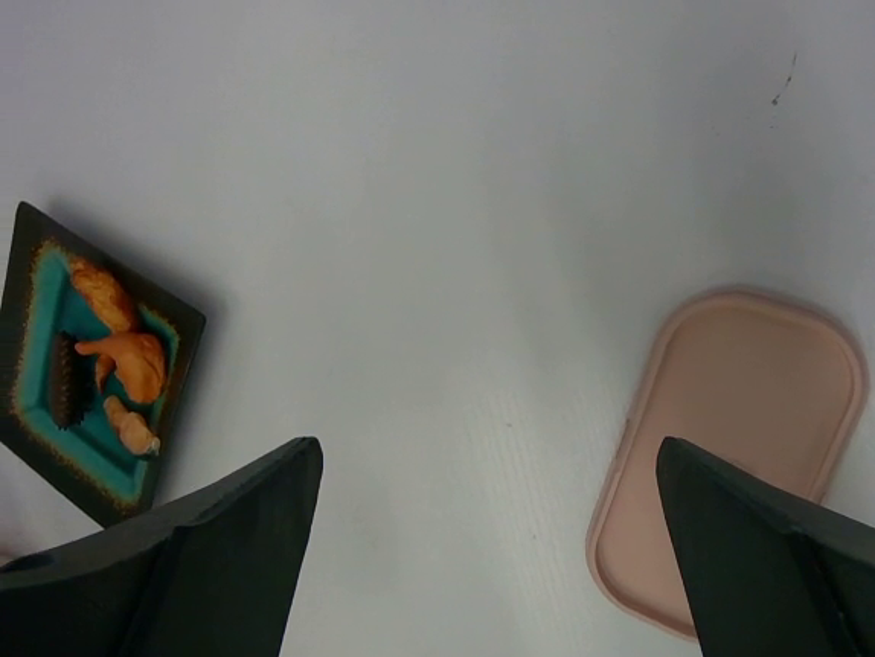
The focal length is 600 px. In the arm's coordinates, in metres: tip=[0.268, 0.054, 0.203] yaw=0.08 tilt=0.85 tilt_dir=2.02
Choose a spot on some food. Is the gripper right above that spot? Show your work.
Food: at (137, 354)
Where the gripper would land: (628, 376)
Offset right in the image: about -0.333 m
Offset up in the image: about 0.011 m
Image right, in the arm's axes = (cos(yaw), sin(yaw)) = (cos(0.08), sin(0.08)) = (0.997, 0.080)
Image up, in the arm's axes = (-sin(yaw), cos(yaw)) = (-0.080, 0.997)
Move = offset right * image right + offset up * image up = -0.333 * (0.997, 0.080) + 0.011 * (-0.080, 0.997) = (-0.333, -0.016) m
Goal = tip + move = (0.268, 0.054) + (-0.333, -0.016) = (-0.065, 0.038) m
Distance to move = sqrt((-0.333)^2 + (-0.016)^2) = 0.333 m
Lined up (within 0.02 m)? 0.333 >= 0.02, so no
